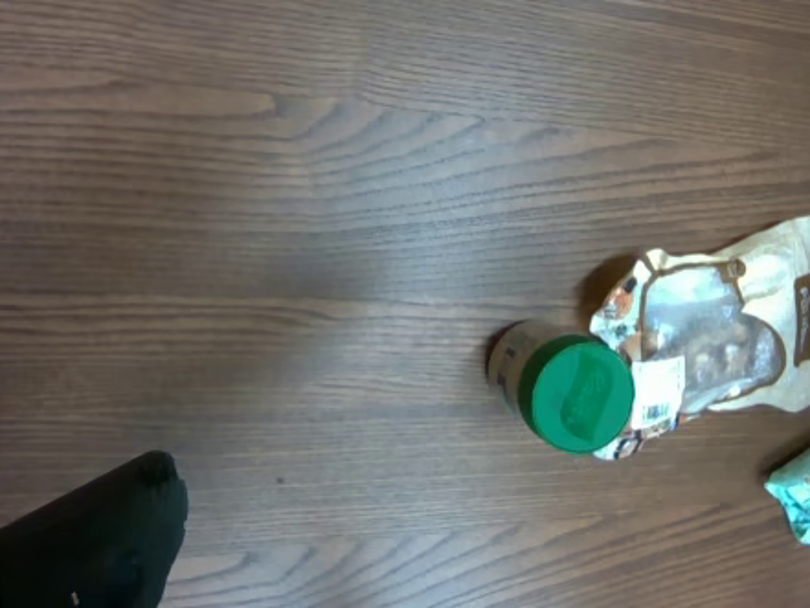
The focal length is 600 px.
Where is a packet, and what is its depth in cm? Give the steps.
Position in the image: (711, 320)
Edges: (687, 255), (720, 408)
Size in pixels = sqrt((720 - 687)**2 + (408 - 255)**2) = 157 px
Real size ~ 12.3 cm
Distance from the camera = focal length * real size / size in pixels = 600 * 12.3 / 157 = 47.0 cm
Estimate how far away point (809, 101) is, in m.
0.473
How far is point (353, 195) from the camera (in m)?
0.374
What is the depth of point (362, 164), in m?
0.374
